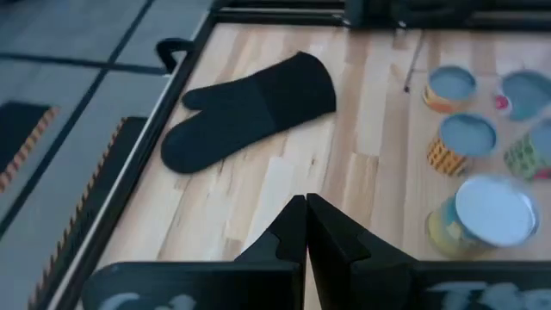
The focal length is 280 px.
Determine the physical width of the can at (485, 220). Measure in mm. 66 mm
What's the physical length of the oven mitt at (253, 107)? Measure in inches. 13.2 in
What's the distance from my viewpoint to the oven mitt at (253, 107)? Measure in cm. 51.4 cm
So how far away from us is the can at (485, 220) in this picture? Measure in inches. 9.8 in
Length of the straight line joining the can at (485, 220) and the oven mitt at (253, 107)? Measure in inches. 15.1 in
